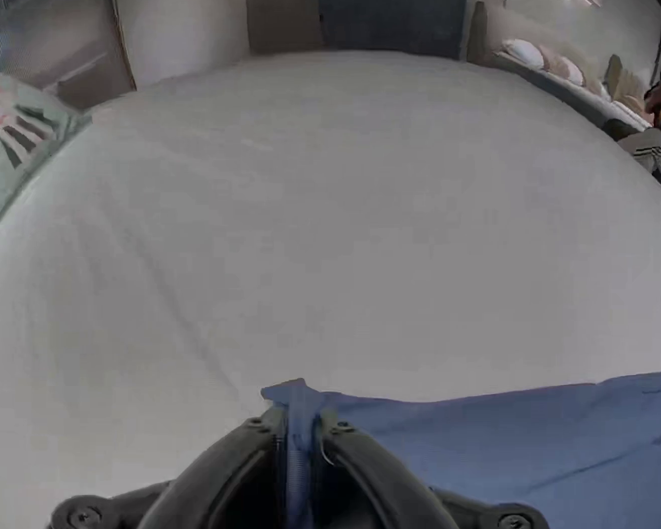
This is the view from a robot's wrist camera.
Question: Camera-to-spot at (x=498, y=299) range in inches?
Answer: 6.9 inches

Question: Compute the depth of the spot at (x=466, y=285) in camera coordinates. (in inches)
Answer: 7.2 inches

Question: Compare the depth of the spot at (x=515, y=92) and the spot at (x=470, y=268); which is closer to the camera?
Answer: the spot at (x=470, y=268)

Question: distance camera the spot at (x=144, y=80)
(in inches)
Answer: 63.8 inches

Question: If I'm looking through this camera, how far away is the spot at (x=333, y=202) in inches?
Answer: 9.3 inches

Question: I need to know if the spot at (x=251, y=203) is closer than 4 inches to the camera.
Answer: nope

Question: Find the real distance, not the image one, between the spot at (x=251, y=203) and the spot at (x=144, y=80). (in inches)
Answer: 94.1 inches

